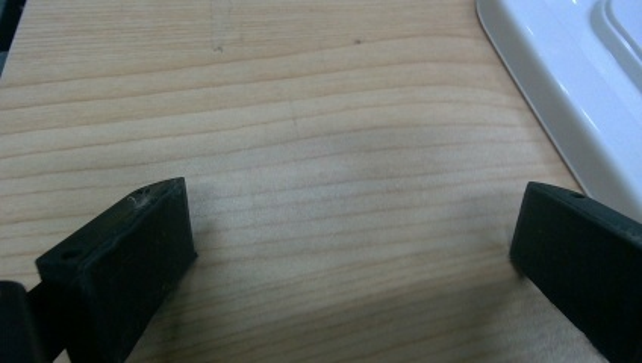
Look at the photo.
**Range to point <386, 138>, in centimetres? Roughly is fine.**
The camera is 11 centimetres from point <386, 138>.

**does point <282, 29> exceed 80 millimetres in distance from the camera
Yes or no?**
Yes.

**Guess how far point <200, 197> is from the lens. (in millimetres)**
Somewhere near 103 millimetres.

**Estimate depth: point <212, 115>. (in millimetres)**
It's about 116 millimetres away.

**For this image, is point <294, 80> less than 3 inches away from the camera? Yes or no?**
No.

